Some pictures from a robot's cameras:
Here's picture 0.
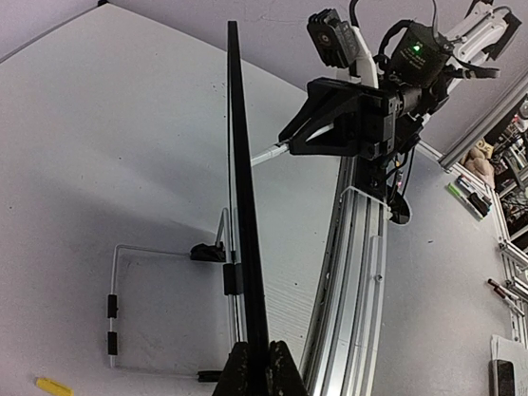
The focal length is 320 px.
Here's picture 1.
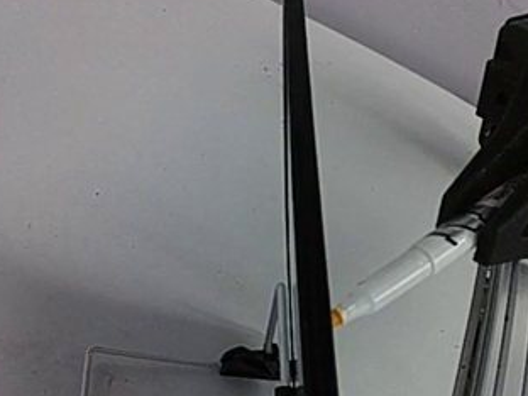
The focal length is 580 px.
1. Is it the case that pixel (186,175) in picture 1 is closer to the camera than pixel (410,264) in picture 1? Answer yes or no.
No
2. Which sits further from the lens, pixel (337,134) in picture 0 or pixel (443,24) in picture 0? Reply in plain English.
Farther: pixel (443,24) in picture 0
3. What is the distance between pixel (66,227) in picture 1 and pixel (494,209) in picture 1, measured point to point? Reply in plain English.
About 37.8 centimetres.
